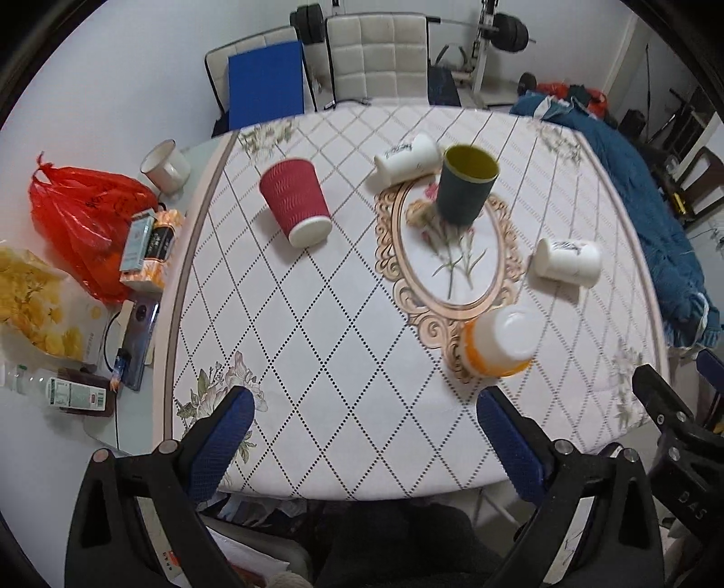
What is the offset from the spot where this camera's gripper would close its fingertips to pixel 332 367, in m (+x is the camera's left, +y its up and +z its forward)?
(0.038, -0.039, 0.201)

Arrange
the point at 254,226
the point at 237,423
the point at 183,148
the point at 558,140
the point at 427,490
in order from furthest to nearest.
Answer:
1. the point at 183,148
2. the point at 558,140
3. the point at 254,226
4. the point at 427,490
5. the point at 237,423

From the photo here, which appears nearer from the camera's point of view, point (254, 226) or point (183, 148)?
point (254, 226)

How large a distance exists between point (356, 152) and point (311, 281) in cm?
26.0

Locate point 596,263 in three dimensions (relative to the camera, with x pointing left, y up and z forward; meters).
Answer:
(-0.320, 0.060, 0.279)

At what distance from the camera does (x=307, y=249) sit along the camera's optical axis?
0.386 m

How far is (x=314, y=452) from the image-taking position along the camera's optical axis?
0.299 metres

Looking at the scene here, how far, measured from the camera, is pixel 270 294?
36.8cm

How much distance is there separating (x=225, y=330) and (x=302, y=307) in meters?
0.120

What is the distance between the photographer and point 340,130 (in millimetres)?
470

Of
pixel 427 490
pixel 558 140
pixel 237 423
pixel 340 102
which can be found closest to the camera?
pixel 237 423

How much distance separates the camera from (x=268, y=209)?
1.365 ft

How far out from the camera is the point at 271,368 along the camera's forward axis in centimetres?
33.6

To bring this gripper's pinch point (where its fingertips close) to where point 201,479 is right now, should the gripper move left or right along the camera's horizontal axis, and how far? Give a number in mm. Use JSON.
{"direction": "left", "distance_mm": 50}

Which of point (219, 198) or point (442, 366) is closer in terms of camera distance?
point (442, 366)

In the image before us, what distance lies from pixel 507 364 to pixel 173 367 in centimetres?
44.2

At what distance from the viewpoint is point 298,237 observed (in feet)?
1.139

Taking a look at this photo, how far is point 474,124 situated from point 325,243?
41.9 cm

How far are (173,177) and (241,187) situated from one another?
17.2 cm

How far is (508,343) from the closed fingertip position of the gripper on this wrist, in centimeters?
17.3

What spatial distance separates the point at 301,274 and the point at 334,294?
0.057m

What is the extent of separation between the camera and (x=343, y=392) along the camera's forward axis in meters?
0.321

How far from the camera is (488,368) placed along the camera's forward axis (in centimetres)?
26.2

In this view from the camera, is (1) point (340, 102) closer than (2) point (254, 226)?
No

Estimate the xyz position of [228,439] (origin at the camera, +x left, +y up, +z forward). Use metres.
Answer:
(0.049, -0.048, 0.083)

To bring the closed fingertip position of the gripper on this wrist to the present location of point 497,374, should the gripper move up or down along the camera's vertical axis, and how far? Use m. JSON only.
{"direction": "down", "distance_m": 0.036}

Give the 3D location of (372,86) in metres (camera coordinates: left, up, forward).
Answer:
(-0.039, 0.939, 0.909)
